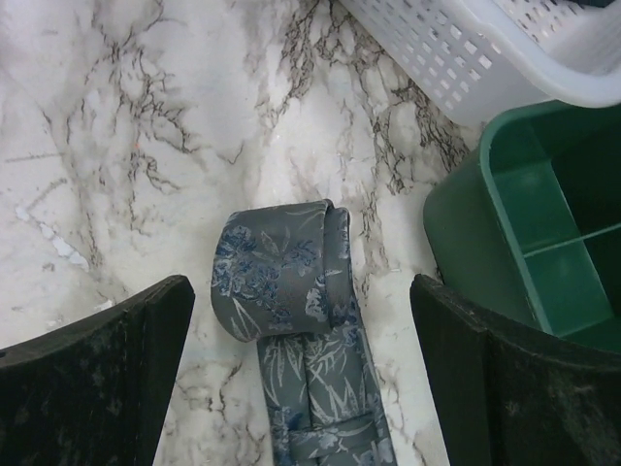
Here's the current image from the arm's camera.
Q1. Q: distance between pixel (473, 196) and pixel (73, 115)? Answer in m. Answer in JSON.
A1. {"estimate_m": 0.230}

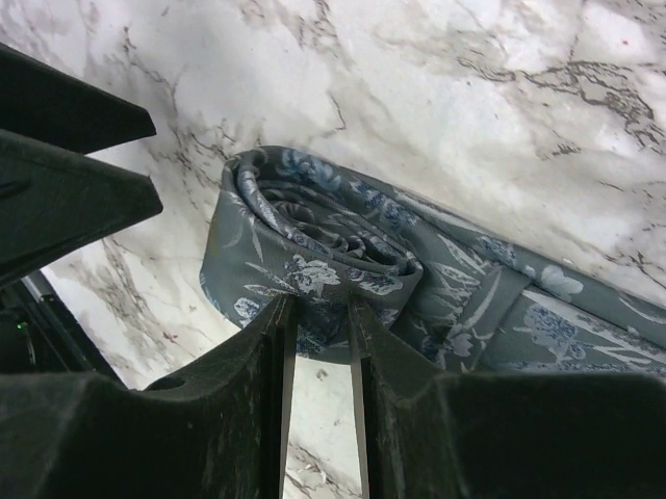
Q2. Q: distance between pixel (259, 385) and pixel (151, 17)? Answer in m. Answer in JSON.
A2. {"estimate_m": 0.224}

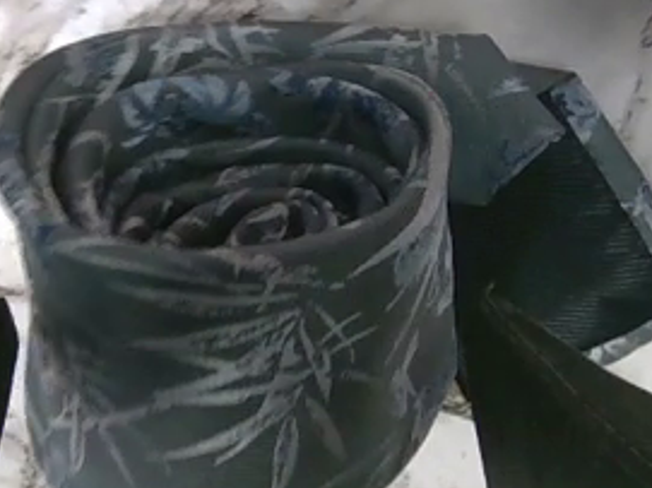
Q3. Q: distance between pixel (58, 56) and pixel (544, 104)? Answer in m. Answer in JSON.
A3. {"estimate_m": 0.094}

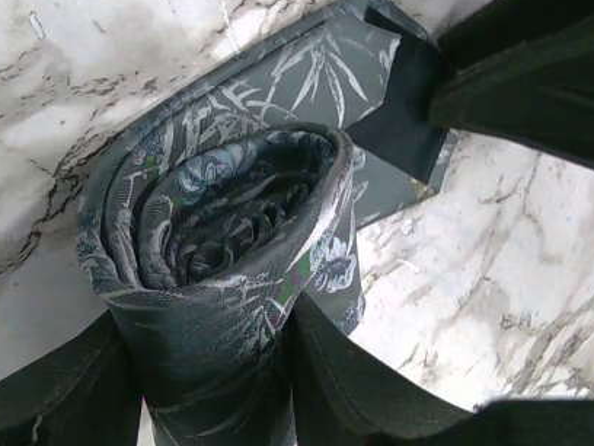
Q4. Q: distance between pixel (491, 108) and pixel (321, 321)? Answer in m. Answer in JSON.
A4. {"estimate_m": 0.120}

